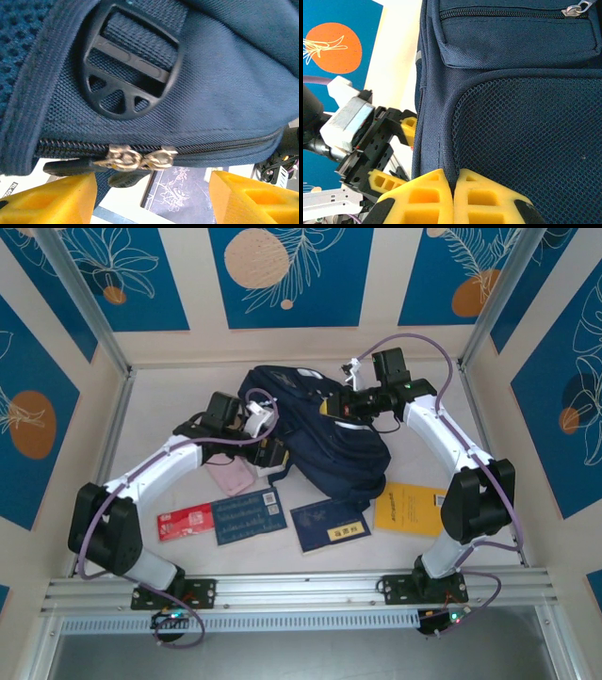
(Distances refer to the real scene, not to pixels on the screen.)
Between the spot at <564, 138> and the spot at <533, 65>, the distance is 5.1 cm.
The straight-line distance between the spot at <487, 137> and the spot at <324, 15> is 67.4 cm.
In the comparison between the spot at <564, 138> and the spot at <324, 15>, the closer to the camera is the spot at <564, 138>.
Of the two, the spot at <539, 119> and the spot at <452, 26>, the farther is the spot at <452, 26>.
Seen from the camera, the spot at <487, 137> lies at a depth of 10.3 cm.
The distance of the spot at <452, 26> from the spot at <539, 119> is about 8.6 cm.
